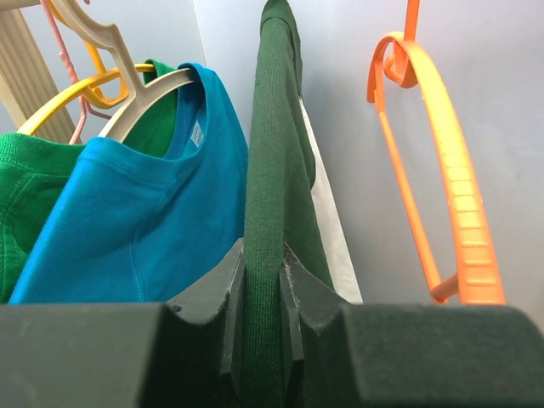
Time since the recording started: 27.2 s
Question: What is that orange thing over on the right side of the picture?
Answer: A plastic clothes hanger

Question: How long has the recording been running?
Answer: 27.2 s

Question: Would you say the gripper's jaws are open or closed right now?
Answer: Closed on some fabric

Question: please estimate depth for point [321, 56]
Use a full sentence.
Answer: In camera coordinates, point [321, 56] has a depth of 17.5in.

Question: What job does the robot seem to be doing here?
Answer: It seems to be handling clothes on a hanging rack.

